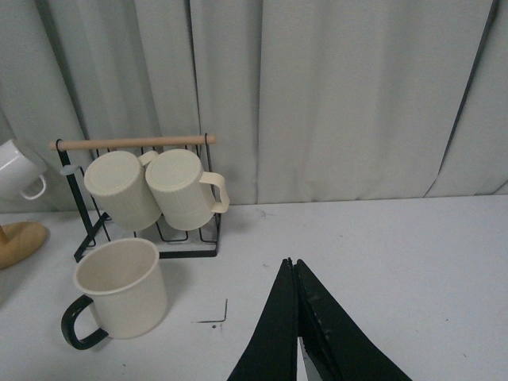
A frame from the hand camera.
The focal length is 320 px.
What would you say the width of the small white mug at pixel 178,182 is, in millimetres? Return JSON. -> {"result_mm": 85}
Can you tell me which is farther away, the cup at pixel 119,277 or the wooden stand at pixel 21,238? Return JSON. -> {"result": "wooden stand"}
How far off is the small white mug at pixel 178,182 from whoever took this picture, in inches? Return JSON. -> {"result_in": 15.9}
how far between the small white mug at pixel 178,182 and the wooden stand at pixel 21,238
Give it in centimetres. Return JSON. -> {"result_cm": 34.7}
